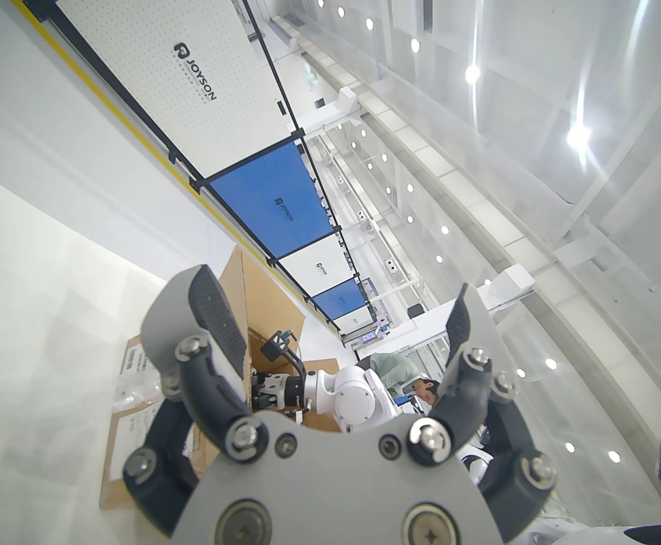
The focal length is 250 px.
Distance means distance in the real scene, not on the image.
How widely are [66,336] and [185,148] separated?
7.329ft

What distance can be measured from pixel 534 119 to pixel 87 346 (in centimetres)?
591.0

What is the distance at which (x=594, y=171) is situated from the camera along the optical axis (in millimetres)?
3494

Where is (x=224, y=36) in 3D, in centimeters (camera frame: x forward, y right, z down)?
(154.2, -75.7, -157.2)

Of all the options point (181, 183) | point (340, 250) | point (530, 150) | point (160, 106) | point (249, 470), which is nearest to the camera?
point (249, 470)

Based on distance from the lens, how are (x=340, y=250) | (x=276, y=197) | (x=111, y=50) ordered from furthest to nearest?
(x=340, y=250) > (x=276, y=197) > (x=111, y=50)

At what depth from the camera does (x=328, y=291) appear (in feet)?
14.504

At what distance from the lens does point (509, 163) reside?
4.760 m

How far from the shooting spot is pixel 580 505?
4.327 meters

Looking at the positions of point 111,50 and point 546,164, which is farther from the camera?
point 546,164

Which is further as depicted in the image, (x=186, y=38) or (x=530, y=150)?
(x=530, y=150)

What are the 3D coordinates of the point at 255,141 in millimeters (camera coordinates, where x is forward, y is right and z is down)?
(2128, -717, -1148)

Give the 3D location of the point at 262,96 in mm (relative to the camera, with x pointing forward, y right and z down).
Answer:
(1877, -589, -1375)

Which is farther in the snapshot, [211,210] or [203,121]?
[211,210]

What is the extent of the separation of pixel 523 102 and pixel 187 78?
5.150 m

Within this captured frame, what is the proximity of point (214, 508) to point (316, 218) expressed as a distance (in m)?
3.083

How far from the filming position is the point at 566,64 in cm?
313.1

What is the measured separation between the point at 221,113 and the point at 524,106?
4.964 meters

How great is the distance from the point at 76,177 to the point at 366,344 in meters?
6.003

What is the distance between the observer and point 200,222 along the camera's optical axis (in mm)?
2141

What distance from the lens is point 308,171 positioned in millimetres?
2508

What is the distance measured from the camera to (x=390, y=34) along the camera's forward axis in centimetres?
562.0

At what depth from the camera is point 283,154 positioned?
2293 millimetres
